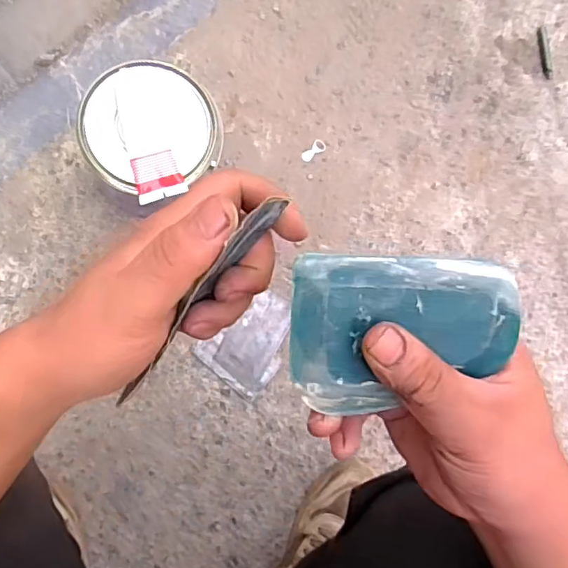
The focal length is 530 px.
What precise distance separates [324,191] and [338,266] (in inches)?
23.01

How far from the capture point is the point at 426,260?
235mm

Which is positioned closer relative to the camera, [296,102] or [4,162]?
[4,162]

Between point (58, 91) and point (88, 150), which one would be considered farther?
point (58, 91)

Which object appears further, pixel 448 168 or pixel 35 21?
pixel 448 168

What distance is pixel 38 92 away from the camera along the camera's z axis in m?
0.705

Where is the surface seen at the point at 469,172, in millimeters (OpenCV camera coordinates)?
(288, -174, 829)

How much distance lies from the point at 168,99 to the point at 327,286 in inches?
17.10

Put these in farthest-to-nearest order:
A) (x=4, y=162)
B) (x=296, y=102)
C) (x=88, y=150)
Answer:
(x=296, y=102) → (x=4, y=162) → (x=88, y=150)

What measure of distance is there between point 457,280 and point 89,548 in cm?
66.2

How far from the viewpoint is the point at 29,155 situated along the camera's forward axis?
0.700 m

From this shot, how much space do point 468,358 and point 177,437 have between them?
1.855 ft

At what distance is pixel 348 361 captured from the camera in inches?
9.00

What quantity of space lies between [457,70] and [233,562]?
0.797m

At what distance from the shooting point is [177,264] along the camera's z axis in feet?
0.647

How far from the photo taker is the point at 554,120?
0.849 meters

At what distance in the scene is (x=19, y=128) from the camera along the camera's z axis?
2.296 ft

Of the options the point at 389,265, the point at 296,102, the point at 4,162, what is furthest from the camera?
the point at 296,102

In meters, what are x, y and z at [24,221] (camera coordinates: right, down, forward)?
(-0.356, -0.085, 0.698)

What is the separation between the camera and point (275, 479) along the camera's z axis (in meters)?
0.744

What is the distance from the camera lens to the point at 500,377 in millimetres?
239

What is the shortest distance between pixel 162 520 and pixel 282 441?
192mm

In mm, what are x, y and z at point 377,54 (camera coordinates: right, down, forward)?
(145, -356, 806)
